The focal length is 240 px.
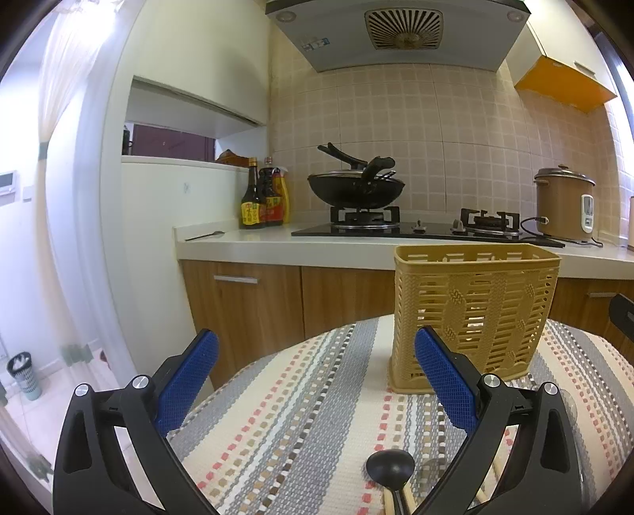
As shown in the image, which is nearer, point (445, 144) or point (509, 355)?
point (509, 355)

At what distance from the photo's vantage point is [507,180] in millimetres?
772

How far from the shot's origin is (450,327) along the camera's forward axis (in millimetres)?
192

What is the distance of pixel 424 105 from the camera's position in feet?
2.71

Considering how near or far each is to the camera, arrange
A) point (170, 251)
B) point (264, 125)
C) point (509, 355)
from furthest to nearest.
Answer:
point (264, 125) > point (170, 251) > point (509, 355)

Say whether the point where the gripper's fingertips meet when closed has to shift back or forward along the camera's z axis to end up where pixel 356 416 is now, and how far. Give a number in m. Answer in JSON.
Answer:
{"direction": "forward", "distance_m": 0.070}

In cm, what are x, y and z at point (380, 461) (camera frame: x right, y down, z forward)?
(5.0, 15.6, 13.9)

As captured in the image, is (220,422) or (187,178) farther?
(187,178)

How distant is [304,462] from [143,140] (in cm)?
220.8

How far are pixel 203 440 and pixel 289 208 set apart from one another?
1035 millimetres

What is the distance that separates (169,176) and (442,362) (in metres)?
0.76

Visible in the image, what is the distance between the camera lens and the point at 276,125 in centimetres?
106.4

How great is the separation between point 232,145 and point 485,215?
1.27 m

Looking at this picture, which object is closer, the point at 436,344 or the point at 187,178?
the point at 436,344

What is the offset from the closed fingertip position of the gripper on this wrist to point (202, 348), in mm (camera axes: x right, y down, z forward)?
(-47, 1, -41)

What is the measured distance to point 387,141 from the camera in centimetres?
92.3

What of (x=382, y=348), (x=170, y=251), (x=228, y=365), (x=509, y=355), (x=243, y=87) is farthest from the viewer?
(x=243, y=87)

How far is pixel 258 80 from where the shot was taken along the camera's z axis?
92.6 cm

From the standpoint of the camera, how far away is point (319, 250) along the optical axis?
492 mm

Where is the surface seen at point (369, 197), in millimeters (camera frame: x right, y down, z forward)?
(147, -182, 658)

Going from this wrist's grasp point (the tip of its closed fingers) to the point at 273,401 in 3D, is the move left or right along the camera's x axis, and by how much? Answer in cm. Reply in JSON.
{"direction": "left", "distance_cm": 4.6}

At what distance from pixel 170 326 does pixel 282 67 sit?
1.29 meters

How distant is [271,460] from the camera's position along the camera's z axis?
0.15 metres

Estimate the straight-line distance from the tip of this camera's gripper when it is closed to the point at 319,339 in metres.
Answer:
0.23

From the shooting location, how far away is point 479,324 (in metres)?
0.18

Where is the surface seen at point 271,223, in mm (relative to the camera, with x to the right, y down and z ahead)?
(-181, -156, 960)

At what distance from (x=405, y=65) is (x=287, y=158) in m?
0.74
